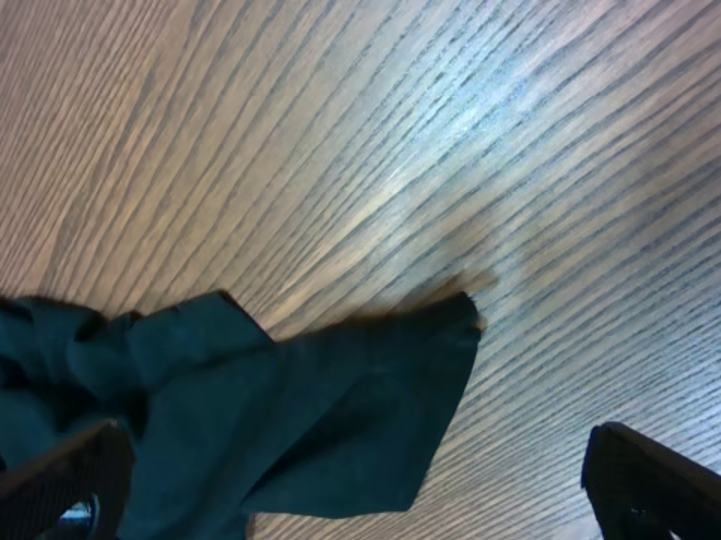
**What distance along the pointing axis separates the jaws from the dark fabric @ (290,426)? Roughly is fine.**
11 cm

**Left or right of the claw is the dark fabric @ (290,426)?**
left

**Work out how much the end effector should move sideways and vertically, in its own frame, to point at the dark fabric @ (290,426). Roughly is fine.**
left: 3 cm, down: 9 cm

